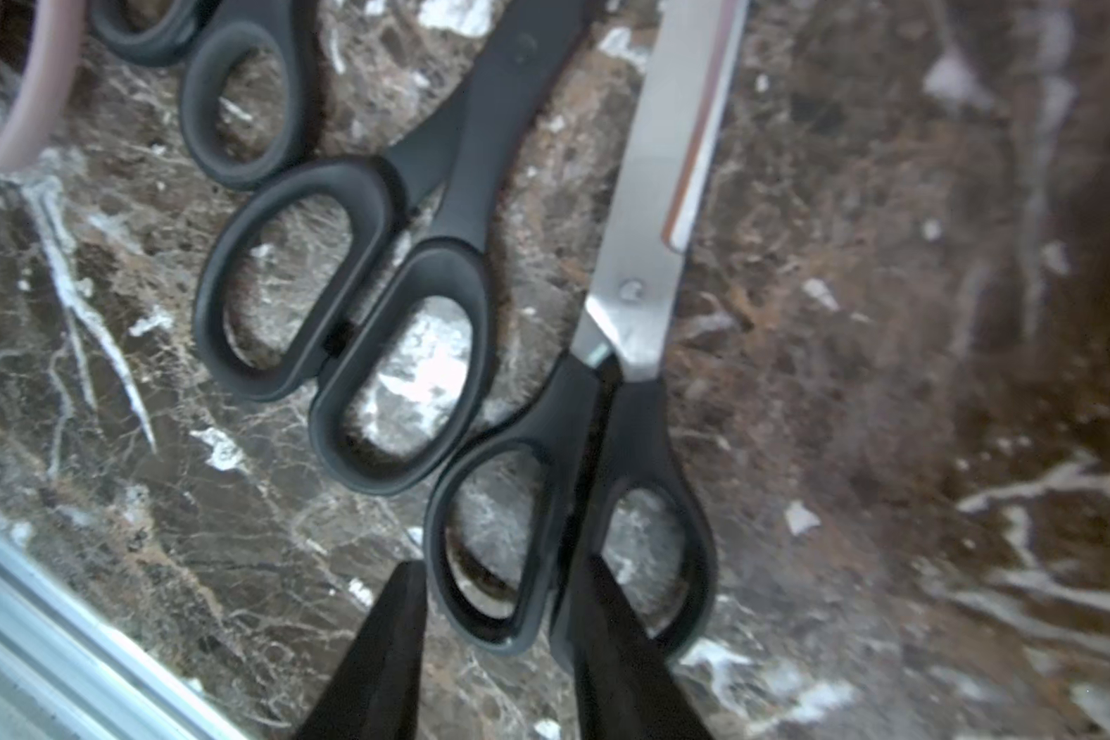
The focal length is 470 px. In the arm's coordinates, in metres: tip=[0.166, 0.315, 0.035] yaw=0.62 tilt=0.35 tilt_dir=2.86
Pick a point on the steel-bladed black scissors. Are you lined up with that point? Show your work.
Steel-bladed black scissors: at (646, 202)
Going straight down, the gripper lands at: (515, 512)
Gap right in the picture ≈ 0.026 m
Gap up in the picture ≈ 0.071 m
Picture right, in the arm's axes = (cos(yaw), sin(yaw)) = (cos(0.62), sin(0.62)) = (0.814, 0.581)
Picture up, in the arm's axes = (-sin(yaw), cos(yaw)) = (-0.581, 0.814)
Move = gap right × picture right + gap up × picture up = 0.026 × (0.814, 0.581) + 0.071 × (-0.581, 0.814) = (-0.020, 0.073) m
New position = tip + move = (0.166, 0.315) + (-0.020, 0.073) = (0.146, 0.388) m
Distance to move = √((-0.020)² + 0.073²) = 0.076 m
Lined up (within 0.02 m)? 0.076 ≥ 0.02, so no
